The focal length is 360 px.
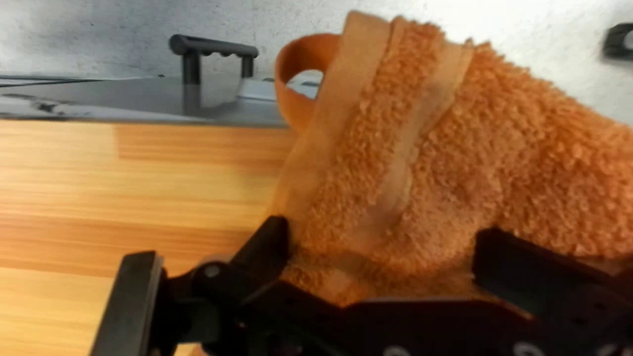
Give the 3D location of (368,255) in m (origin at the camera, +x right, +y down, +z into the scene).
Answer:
(0.020, 0.029, 0.135)

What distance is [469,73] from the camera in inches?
4.81

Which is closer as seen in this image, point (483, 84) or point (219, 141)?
point (483, 84)

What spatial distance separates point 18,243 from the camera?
18.4cm

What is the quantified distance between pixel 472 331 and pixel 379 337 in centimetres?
2.3

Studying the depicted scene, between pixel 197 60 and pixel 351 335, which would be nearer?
pixel 351 335

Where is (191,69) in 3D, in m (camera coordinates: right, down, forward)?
(-0.106, -0.093, 0.311)

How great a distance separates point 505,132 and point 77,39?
87.9cm

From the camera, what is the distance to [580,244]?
120mm

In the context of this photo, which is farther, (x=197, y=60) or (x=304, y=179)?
(x=197, y=60)

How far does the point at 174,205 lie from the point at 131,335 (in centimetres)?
8.8

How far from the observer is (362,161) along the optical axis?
128mm

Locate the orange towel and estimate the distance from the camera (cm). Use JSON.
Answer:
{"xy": [445, 173], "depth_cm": 12.6}

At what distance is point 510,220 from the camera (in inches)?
4.96

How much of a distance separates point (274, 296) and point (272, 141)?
0.071 meters

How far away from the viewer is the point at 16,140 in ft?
0.540

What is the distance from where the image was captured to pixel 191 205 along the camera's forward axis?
0.160 metres

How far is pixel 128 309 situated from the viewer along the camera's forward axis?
87 mm
